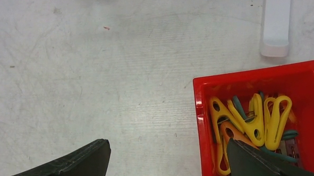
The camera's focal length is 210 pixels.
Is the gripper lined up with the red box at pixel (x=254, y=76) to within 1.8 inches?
nope

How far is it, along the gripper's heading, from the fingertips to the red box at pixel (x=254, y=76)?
Still 2.9 inches.

